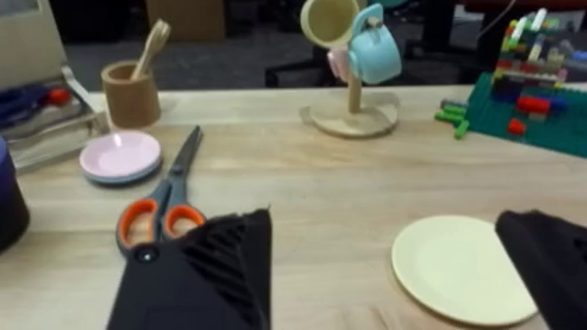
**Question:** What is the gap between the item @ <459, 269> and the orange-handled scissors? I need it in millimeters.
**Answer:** 162

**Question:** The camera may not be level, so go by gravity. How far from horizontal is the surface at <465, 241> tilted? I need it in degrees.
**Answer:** 1

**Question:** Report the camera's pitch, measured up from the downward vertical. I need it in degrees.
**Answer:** 56

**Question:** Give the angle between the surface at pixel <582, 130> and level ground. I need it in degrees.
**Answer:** 1

